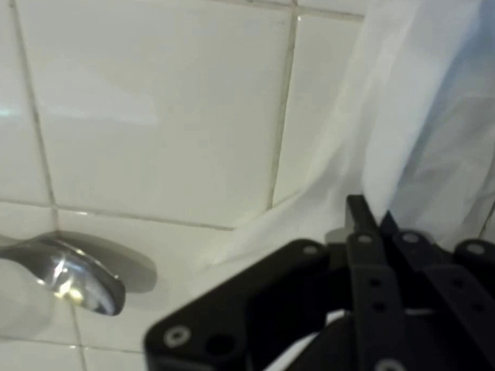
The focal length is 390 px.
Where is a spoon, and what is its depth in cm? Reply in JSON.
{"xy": [69, 272], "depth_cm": 21.0}
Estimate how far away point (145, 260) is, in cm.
21.9
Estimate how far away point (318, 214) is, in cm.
18.7
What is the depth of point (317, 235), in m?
0.188
